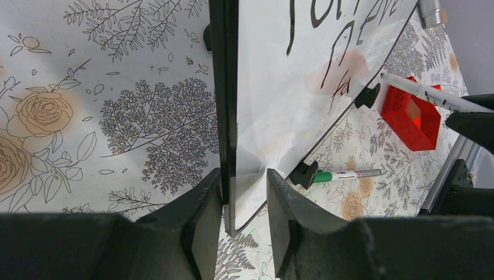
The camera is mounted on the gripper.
Suppose I mirror this picture across its horizontal axis. Would the red block at [417, 131] then appear on the right or left?
Right

Which of the marker at [453, 103] or the red block at [417, 131] would a ball rolled straight from the camera at constant speed hit first, if aimed at each in turn?
The marker

